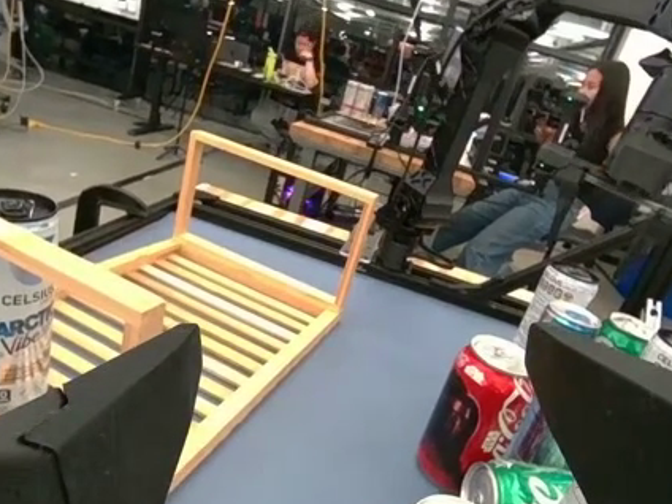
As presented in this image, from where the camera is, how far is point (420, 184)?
0.76 meters

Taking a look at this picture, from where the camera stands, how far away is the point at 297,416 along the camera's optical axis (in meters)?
0.47

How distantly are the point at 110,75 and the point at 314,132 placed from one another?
269.9 cm

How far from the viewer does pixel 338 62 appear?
136.02 inches

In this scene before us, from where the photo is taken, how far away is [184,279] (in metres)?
0.63

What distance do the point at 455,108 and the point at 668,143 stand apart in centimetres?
28.1

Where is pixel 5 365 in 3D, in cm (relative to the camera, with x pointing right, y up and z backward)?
(-22.3, -7.6, -33.5)

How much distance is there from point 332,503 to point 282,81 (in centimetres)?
294.6

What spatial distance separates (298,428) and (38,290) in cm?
24.2

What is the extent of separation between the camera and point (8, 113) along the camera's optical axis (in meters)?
3.35

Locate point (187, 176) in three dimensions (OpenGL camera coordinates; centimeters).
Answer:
(-19.1, 9.7, -65.5)

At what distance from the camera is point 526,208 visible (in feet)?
6.85

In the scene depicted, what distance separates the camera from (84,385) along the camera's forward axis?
7.4cm

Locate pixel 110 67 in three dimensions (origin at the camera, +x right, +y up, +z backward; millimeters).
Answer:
(-1671, 1363, -3721)

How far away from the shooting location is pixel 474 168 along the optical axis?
1767 mm

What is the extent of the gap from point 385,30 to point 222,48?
3.573ft

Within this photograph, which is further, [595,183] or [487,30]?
[487,30]

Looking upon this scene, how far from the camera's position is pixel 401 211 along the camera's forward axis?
780 millimetres

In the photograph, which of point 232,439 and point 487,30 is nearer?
point 232,439

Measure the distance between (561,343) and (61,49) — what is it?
4.41 m

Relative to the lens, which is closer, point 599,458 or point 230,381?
point 599,458

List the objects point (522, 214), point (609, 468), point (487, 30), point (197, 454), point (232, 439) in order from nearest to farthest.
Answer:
point (609, 468)
point (197, 454)
point (232, 439)
point (487, 30)
point (522, 214)

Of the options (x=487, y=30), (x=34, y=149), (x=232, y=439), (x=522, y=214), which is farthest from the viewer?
(x=34, y=149)
